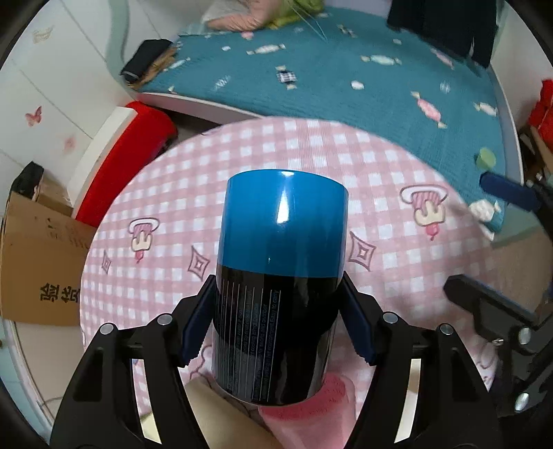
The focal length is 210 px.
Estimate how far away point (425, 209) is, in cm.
15.8
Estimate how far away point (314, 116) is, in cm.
54.3
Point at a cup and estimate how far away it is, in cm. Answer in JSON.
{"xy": [283, 225], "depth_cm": 8.8}
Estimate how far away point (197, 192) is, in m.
0.207
